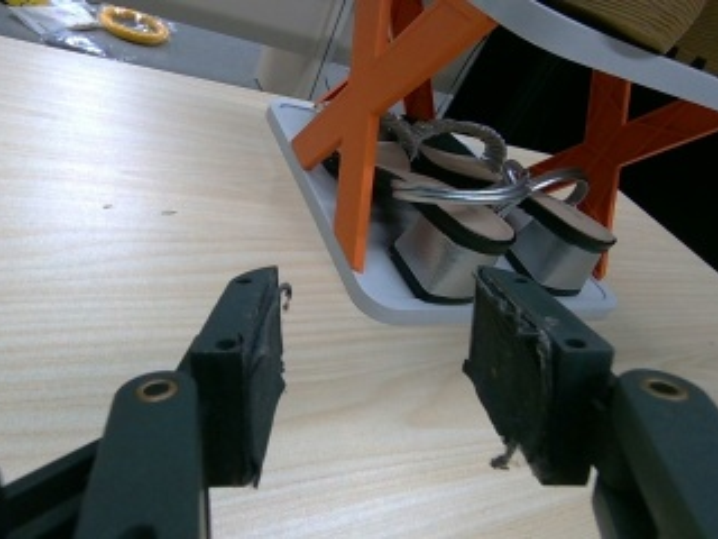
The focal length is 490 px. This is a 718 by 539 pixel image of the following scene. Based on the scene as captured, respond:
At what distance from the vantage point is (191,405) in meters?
0.063

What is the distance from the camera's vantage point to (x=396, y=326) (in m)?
0.290

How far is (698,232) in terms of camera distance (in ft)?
3.627

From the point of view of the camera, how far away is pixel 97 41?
1881mm

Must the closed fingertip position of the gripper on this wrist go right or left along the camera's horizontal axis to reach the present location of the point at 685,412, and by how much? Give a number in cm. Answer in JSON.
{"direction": "right", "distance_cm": 3.6}

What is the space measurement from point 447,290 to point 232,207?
146mm

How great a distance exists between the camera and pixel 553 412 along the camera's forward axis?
0.075 metres

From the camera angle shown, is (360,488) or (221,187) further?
(221,187)

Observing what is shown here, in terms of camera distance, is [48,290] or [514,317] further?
[48,290]

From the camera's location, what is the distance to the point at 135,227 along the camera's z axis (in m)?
0.263

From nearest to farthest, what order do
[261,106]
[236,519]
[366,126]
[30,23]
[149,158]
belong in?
[236,519], [366,126], [149,158], [261,106], [30,23]

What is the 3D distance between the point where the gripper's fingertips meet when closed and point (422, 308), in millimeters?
180

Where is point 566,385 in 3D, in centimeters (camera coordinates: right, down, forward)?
(3.1, 1.7, 7.4)

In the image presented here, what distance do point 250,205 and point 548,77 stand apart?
4.507 feet

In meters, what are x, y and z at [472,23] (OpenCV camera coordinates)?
(0.050, -0.109, 0.218)

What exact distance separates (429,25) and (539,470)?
22.1 cm

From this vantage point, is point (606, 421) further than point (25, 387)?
No

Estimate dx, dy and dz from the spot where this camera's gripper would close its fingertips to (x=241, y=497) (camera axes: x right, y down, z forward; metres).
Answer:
(-0.049, 0.078, 0.066)

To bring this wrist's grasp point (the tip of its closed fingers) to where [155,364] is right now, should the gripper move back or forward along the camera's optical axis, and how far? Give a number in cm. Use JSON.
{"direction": "forward", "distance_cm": 9.2}

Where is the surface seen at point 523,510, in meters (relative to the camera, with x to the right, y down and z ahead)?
(0.076, 0.112, 0.228)

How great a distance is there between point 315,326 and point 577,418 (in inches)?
7.75

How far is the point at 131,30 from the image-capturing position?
2030 mm

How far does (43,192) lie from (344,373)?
190mm

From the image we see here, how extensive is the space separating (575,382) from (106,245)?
9.40 inches

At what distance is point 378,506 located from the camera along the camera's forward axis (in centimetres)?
20.0

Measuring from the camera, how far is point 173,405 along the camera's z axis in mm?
63

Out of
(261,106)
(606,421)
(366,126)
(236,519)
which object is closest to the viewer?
(606,421)
